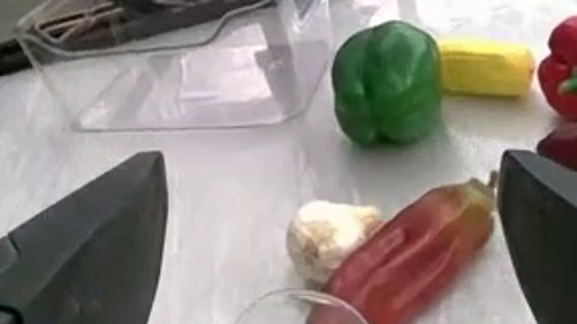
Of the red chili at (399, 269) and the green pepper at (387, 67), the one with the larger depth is the green pepper.
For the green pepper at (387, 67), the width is 73 millimetres.
